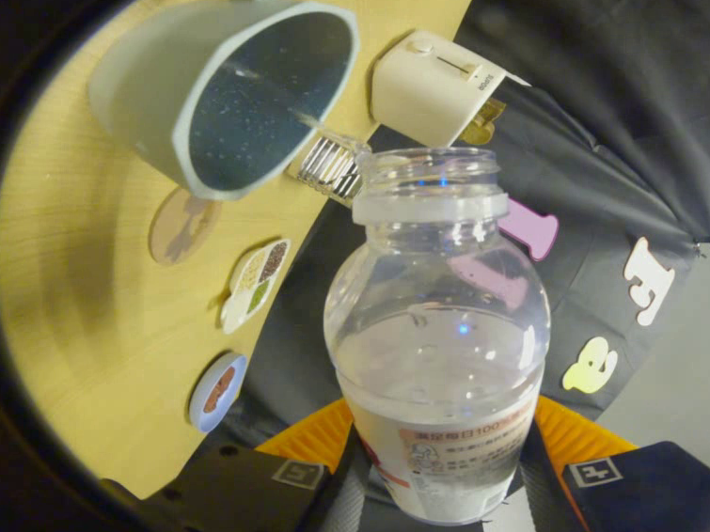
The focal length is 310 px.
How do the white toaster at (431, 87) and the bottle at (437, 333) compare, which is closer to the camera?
bottle
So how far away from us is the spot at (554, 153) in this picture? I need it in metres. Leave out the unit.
0.755
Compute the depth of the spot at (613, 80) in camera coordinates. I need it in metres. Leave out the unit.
0.462
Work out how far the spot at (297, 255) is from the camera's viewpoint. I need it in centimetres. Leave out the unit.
77.6
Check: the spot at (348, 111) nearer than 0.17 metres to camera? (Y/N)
N.
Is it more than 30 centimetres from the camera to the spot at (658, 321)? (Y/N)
Y.
